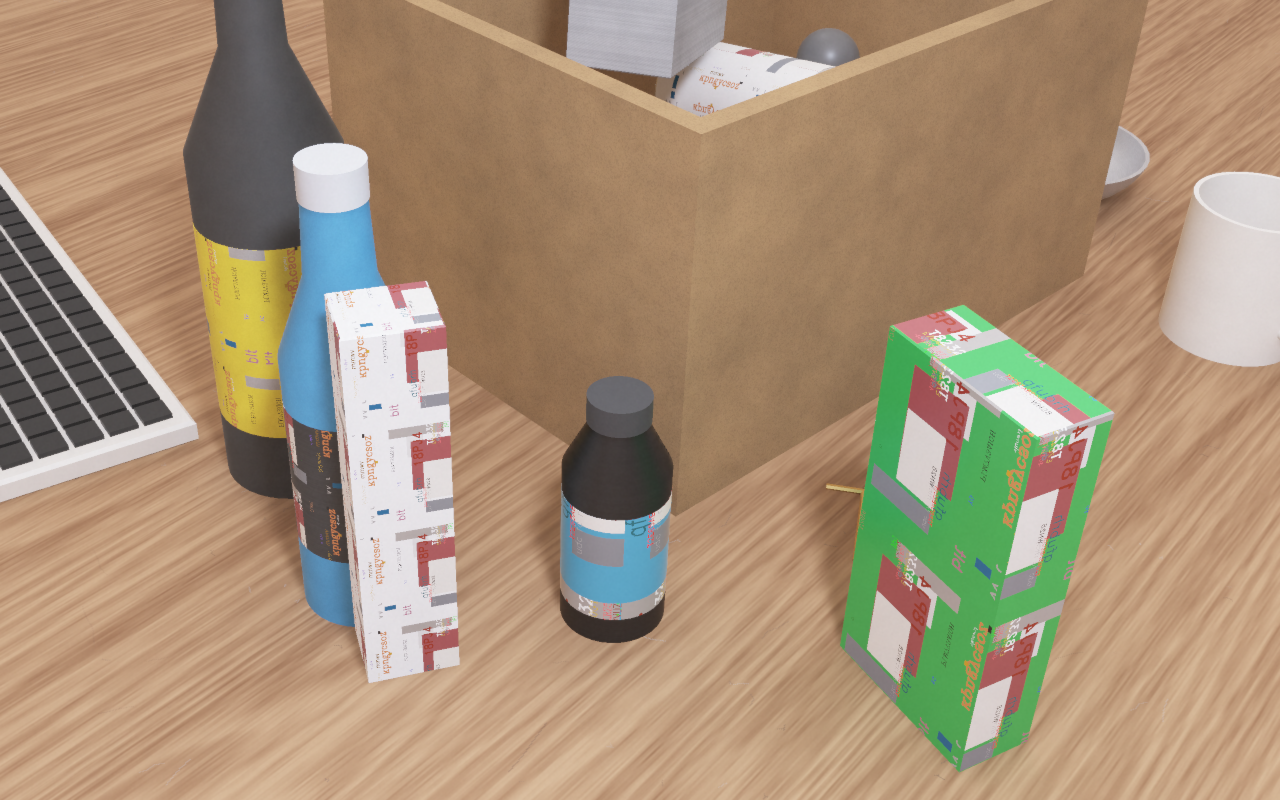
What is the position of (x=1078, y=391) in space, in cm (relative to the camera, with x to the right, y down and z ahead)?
(17.0, -0.3, 57.9)

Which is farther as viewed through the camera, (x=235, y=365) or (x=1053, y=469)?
(x=235, y=365)

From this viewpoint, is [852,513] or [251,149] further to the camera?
[852,513]

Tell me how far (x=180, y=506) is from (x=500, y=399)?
0.193 m

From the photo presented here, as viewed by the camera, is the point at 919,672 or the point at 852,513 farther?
the point at 852,513

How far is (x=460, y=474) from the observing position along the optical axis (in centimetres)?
81.8

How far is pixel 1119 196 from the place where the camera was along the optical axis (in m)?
1.136

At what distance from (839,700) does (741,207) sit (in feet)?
0.776

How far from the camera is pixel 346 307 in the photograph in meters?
0.600

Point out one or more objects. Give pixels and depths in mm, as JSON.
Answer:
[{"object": "bottle", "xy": [615, 516], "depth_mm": 670}]

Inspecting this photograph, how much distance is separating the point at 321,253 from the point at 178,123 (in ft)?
2.054

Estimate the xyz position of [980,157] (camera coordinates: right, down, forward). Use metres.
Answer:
(0.196, -0.139, 0.859)

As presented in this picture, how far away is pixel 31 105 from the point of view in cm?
119.5

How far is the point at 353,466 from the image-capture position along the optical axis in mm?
615

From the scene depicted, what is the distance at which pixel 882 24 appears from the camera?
1.059 meters

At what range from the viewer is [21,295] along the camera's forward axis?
0.924 meters

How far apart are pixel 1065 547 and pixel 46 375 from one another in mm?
572

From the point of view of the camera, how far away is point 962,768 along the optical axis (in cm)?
65.4
